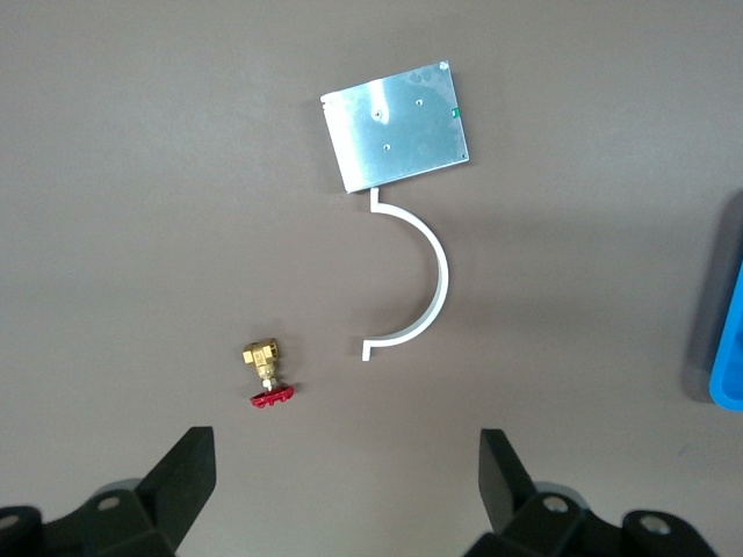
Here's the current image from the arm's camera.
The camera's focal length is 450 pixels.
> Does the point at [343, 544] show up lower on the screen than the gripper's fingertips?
Yes.
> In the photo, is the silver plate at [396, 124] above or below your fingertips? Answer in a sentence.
The silver plate at [396, 124] appears above the fingertips in the photo.
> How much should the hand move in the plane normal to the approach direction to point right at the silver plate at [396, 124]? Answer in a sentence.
In the plane perpendicular to the gripper's axis, the tool must move to align with the silver plate by 31 mm right and 195 mm up.
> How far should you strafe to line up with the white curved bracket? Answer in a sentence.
To line the gripper up with the white curved bracket, it needs to move 54 mm right.
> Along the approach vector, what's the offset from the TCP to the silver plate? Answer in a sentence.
In the pointing direction, the distance still to close between the jaws and the silver plate is 303 mm.
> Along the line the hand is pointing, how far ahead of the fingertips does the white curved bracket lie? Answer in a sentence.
Moving straight along its axis, the tool tip reaches the level of the white curved bracket after 350 mm.
